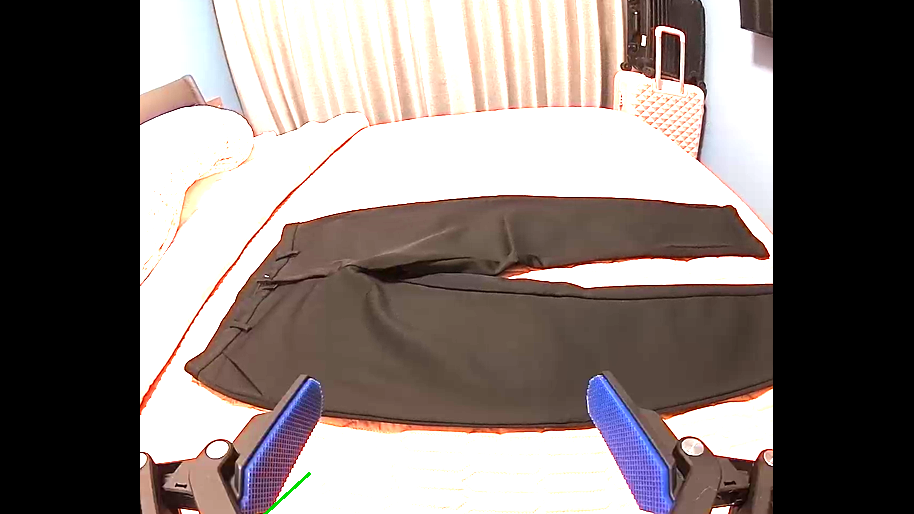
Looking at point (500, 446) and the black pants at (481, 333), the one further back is the black pants at (481, 333).
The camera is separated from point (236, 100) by 170.6 centimeters.
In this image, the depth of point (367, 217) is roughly 63.0 centimeters.
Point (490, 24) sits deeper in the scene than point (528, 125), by 34.6 centimeters.
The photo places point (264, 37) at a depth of 144.0 centimeters.
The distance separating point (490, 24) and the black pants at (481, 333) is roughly 164.7 centimeters.
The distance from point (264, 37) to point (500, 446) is 228.0 centimeters.
